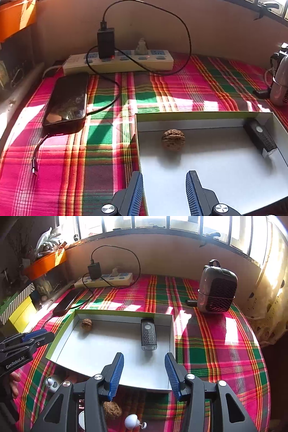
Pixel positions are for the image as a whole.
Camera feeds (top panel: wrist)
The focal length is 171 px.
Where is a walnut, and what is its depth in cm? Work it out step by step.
Location: (173, 140)
Edge pixels: (161, 140), (184, 140)
Span in pixels = 184 − 161 = 23 px
Actual span ≈ 2.9 cm
Distance = focal length × actual span / span in pixels = 171 × 2.9 / 23 = 21.6 cm
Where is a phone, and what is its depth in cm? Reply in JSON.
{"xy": [67, 102], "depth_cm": 25.2}
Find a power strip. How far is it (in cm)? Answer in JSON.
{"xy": [119, 61], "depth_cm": 34.6}
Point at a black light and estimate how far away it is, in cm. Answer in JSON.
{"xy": [260, 136], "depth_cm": 23.5}
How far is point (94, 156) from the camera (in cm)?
20.6
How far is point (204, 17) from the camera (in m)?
0.402
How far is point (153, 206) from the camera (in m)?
0.172
